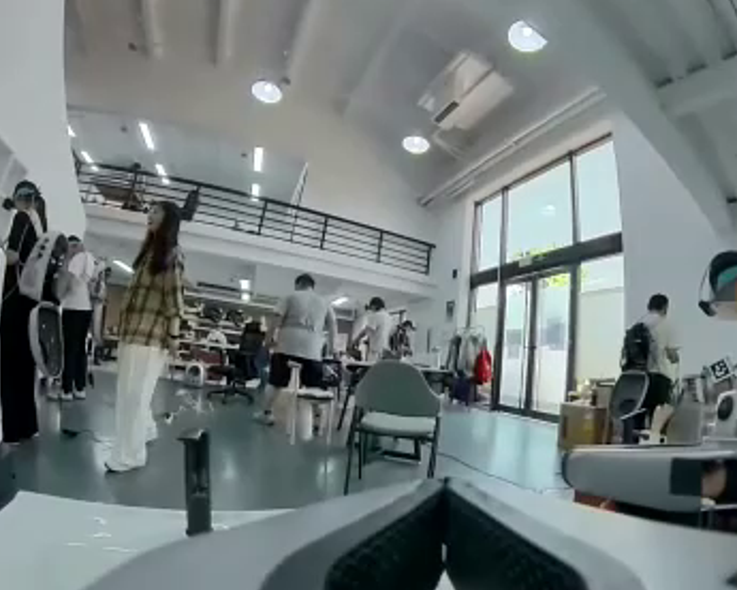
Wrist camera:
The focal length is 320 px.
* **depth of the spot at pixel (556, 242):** 15.3 feet
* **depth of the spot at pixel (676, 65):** 3.7 feet
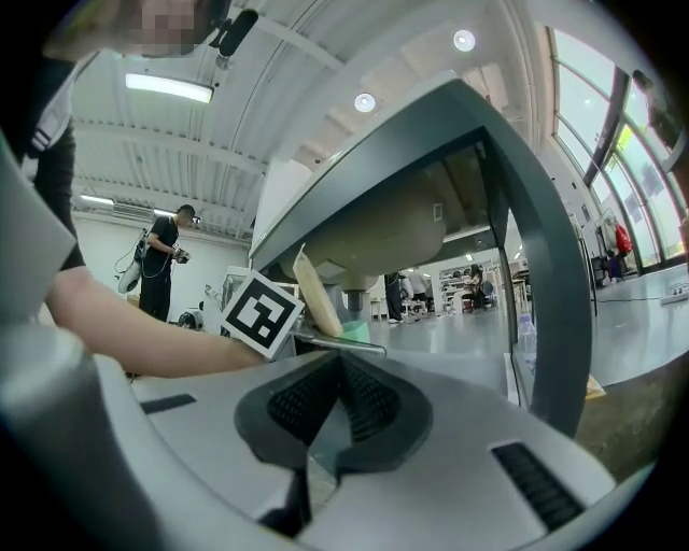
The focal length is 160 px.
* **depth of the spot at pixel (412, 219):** 0.8 feet
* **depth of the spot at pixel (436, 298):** 17.8 feet
